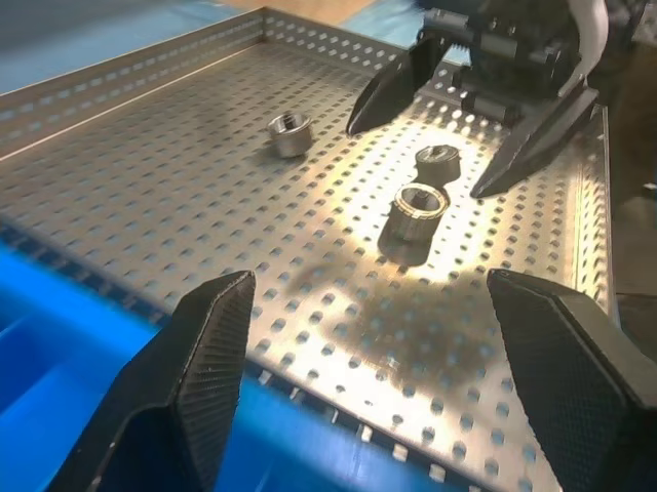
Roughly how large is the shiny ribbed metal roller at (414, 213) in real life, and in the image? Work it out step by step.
Physical size ≈ 3.8 cm
Opposite edges: (402, 239), (428, 186)
Size in the image = √((428 − 402)² + (239 − 186)²) = 59 px
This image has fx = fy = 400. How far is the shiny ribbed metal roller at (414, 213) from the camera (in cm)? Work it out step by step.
Distance from the camera = focal length × physical size ÷ size in the image = 400 × 3.8 ÷ 59 = 25.8 cm
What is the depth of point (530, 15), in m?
0.183
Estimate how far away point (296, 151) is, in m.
0.312
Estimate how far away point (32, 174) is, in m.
0.267
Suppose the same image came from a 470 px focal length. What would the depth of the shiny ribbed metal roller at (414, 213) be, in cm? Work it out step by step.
Distance from the camera = focal length × physical size ÷ size in the image = 470 × 3.8 ÷ 59 = 30.3 cm
